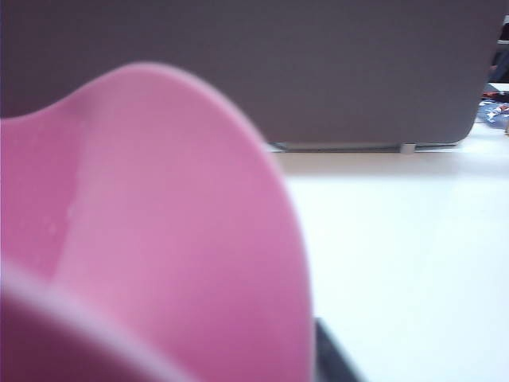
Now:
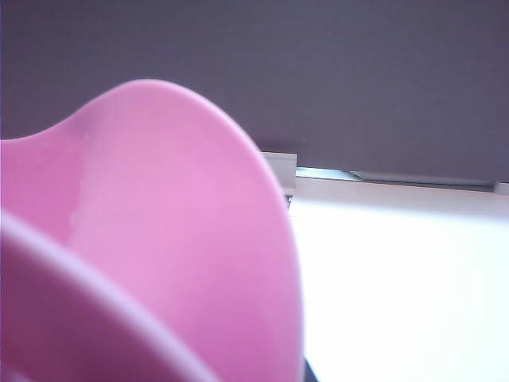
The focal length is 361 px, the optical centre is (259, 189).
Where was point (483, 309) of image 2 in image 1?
[403, 252]
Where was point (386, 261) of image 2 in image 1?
[319, 222]
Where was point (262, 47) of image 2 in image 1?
[178, 21]
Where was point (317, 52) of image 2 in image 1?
[235, 26]
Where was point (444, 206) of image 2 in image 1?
[360, 169]
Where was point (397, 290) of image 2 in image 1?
[332, 247]
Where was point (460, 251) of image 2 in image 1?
[378, 207]
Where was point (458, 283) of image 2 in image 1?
[380, 234]
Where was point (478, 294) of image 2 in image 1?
[397, 241]
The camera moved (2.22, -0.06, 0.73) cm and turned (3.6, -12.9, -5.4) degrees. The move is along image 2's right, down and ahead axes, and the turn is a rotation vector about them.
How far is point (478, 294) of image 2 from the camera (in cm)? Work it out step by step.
Match in image 1: (397, 241)
Lens distortion: small
With the camera's turn undone = (397, 241) rotated by (-3.6, 12.9, 5.4) degrees = (496, 291)
Disparity in x = 496 - 478 = 18 px
Pixels from centre = 496 - 259 = 237 px
Depth = (focal length * move right - pixels from centre * move ahead) / disparity = (361 * 2.22 - 237 * 0.73) / 18 = (801.42 - 173.01) / 18 = 628.41 / 18 = 34.9 cm
